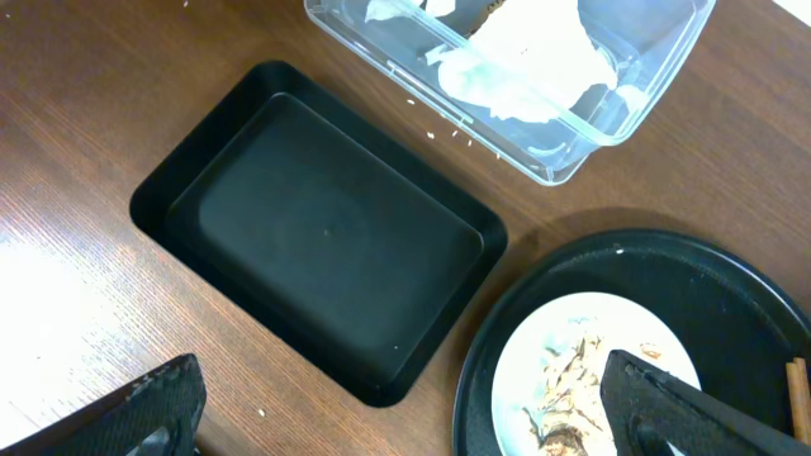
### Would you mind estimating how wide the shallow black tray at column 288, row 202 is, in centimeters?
19.8 centimeters

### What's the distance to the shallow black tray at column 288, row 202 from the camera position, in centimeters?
37.8 centimeters

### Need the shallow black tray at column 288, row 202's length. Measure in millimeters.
278 millimeters

